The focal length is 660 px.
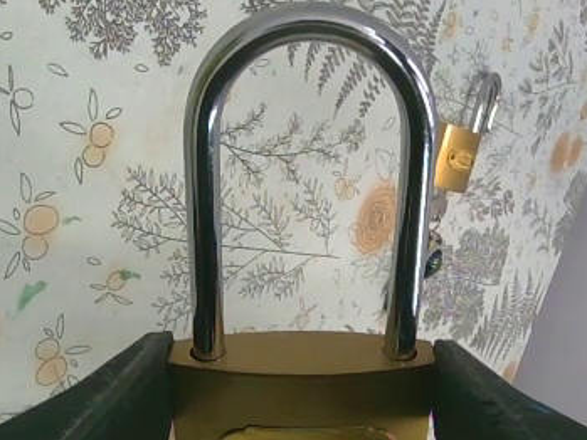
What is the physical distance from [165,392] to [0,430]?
0.043 m

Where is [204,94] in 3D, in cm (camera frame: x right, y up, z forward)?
(-1.6, 2.2, 12.1)

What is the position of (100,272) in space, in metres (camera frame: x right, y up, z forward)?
(-0.074, -0.021, 0.254)

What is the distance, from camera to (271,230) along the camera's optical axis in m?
0.323

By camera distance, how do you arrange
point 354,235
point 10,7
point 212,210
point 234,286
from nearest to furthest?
point 212,210, point 10,7, point 234,286, point 354,235

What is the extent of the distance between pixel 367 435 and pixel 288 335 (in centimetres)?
2.9

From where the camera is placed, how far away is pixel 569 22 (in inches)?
20.70

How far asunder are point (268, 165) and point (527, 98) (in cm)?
28.1

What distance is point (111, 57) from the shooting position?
0.235m

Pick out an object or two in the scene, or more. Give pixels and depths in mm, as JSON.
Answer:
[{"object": "brass padlock", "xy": [301, 427], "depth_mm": 137}]

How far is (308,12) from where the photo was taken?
0.119 metres

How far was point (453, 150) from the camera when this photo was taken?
409 millimetres

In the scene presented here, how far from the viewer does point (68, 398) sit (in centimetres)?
10.2

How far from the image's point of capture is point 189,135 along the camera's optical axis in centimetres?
12.5

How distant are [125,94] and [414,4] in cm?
18.6

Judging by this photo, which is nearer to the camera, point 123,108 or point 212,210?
point 212,210

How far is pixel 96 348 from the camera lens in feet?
0.861
